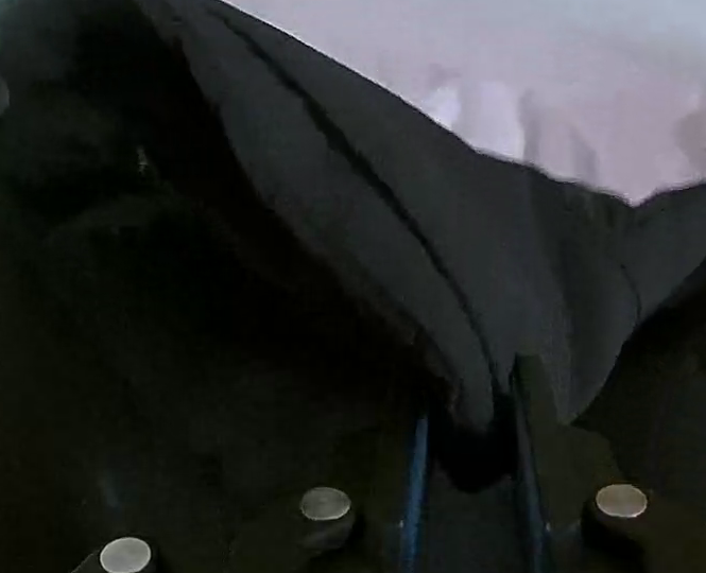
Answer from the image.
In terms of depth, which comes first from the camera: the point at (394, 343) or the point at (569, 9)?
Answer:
The point at (394, 343)
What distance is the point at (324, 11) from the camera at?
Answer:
Approximately 458 millimetres
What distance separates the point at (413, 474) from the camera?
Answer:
Approximately 81 millimetres
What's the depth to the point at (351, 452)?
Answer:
Approximately 86 millimetres
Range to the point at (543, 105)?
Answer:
Approximately 367 millimetres
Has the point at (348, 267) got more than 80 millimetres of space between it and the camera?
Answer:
Yes
